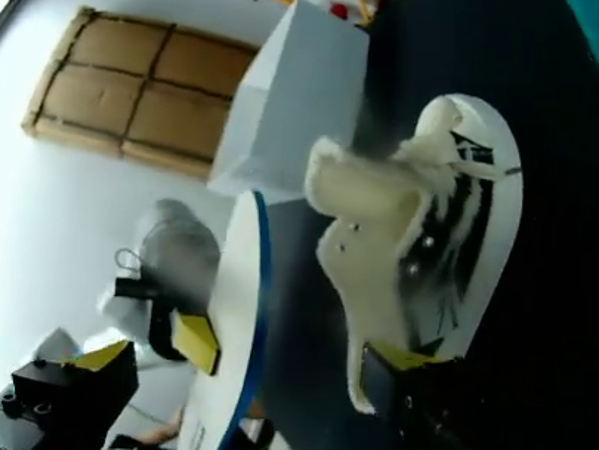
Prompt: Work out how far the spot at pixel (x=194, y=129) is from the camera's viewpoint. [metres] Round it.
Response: 1.39 metres

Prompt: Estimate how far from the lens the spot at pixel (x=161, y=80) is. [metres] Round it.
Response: 1.34 metres

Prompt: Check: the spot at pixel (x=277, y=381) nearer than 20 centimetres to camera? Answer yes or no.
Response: No

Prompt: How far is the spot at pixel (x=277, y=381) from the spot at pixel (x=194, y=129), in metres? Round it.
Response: 1.27 metres

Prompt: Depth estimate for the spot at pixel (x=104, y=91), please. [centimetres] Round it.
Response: 123 centimetres

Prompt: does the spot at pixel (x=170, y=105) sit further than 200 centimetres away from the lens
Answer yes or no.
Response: No

